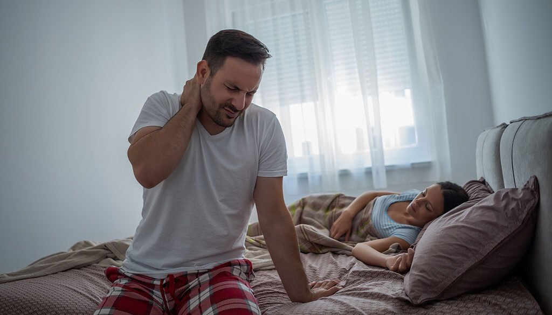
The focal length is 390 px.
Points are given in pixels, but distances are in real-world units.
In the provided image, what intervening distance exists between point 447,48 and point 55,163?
111 inches

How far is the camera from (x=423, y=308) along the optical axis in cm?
105

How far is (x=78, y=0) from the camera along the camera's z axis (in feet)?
8.58

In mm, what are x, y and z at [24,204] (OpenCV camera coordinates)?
(-1352, 252, 2102)

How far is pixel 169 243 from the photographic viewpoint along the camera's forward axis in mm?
1133

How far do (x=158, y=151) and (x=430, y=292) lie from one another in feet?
2.75

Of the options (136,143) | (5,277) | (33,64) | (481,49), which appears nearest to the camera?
(136,143)

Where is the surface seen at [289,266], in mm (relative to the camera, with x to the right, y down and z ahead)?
(39, 320, 1144)

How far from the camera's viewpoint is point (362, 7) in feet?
10.1

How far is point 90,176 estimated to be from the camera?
2555 millimetres

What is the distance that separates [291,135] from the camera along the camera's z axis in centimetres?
328

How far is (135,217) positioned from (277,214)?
220 centimetres

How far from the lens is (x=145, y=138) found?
43.5 inches

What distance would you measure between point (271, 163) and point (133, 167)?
404 millimetres

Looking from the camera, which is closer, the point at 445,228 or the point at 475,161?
the point at 445,228

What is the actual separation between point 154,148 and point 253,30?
2.57m

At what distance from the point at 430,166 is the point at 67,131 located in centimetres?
256

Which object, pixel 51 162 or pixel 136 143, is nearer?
pixel 136 143

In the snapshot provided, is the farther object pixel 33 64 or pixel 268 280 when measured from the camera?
pixel 33 64

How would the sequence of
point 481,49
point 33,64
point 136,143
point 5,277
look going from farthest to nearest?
point 481,49
point 33,64
point 5,277
point 136,143

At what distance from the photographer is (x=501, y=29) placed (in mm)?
2197

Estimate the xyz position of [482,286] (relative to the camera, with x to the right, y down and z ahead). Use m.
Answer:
(0.58, 0.36, 1.10)

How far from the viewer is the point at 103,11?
9.31 feet
